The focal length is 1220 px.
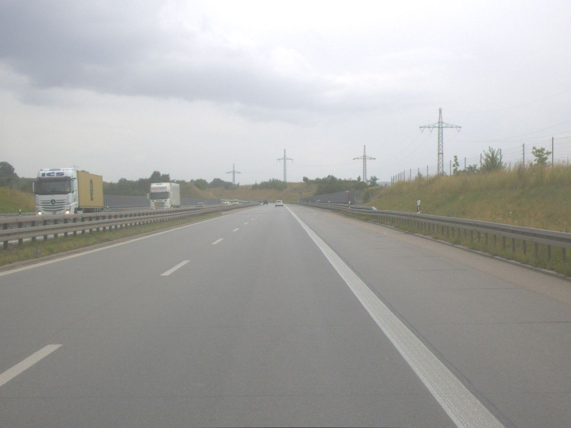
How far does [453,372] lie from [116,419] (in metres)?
3.46

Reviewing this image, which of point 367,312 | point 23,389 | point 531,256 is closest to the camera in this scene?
point 23,389

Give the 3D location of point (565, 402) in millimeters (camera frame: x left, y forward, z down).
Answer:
(-2109, 9209, 1409)

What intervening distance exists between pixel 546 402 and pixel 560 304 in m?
8.07

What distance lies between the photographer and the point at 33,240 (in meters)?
37.8

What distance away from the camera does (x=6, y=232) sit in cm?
3287

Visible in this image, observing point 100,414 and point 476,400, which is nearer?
point 100,414

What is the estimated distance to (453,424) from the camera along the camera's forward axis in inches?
328

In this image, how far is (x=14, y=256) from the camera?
105 feet

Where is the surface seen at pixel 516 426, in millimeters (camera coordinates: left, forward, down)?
(-1546, 8165, 1409)

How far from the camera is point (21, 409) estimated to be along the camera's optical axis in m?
8.92

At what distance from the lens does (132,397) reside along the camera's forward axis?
944cm

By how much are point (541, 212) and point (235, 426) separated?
30998 mm

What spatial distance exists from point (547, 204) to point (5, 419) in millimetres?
31979

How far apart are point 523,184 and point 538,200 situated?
7.37 metres

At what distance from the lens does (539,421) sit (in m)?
8.40

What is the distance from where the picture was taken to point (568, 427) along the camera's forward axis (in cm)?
827

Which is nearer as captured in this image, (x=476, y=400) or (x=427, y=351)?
(x=476, y=400)

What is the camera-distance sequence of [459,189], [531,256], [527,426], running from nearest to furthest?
[527,426] → [531,256] → [459,189]

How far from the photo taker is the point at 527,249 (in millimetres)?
32104

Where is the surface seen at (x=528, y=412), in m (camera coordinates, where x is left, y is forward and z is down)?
(-1.75, 8.80, 1.42)

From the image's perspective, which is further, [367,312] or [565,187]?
[565,187]

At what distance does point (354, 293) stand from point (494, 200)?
30.4m
